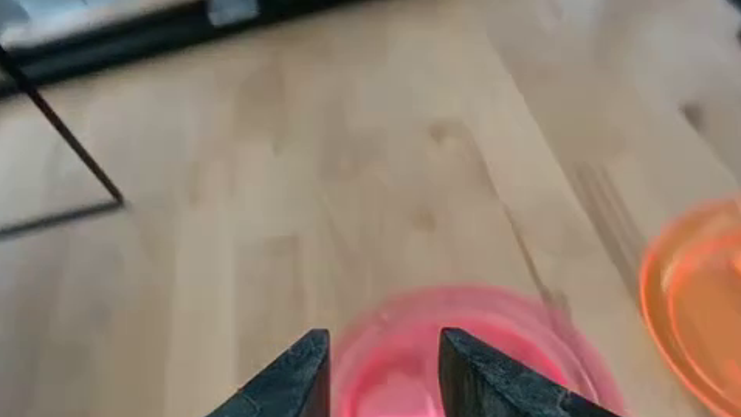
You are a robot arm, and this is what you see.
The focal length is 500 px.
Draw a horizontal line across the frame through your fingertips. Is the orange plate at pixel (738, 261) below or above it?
Above.
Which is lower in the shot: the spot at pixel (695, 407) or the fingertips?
The spot at pixel (695, 407).
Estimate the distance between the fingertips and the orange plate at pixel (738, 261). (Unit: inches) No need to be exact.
About 11 inches.
